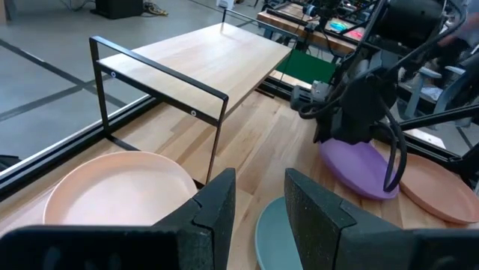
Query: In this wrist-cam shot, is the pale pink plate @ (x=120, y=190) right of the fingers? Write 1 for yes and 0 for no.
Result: 0
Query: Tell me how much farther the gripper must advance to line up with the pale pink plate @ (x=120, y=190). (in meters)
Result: About 0.208 m, forward only.
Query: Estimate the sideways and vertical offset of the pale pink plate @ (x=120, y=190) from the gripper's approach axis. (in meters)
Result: You'd move 0.187 m left and 0.139 m down.
